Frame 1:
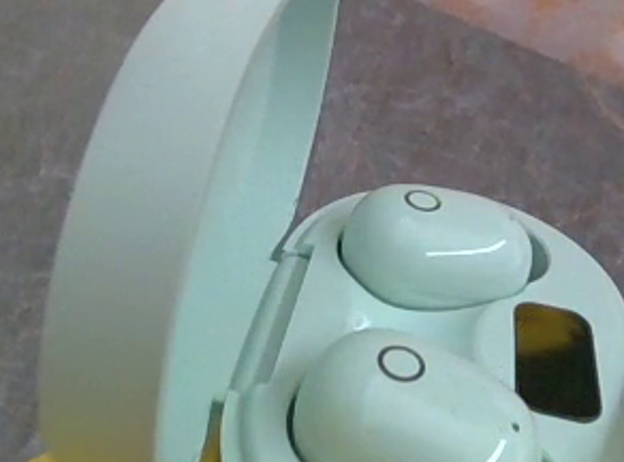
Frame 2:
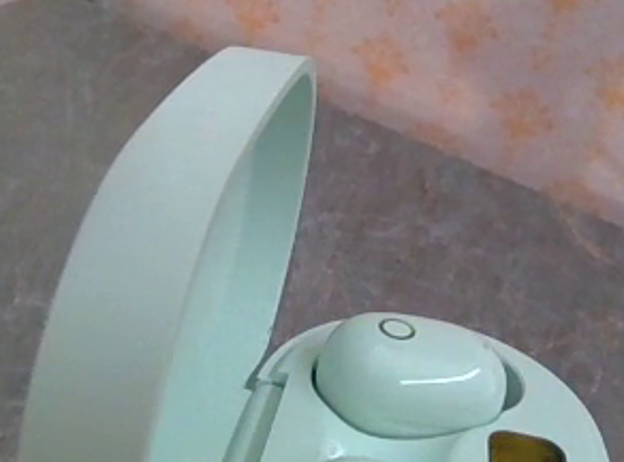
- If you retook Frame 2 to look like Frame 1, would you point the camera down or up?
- down
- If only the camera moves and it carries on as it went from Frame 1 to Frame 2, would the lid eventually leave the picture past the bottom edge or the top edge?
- the bottom edge
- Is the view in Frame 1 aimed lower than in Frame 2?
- yes
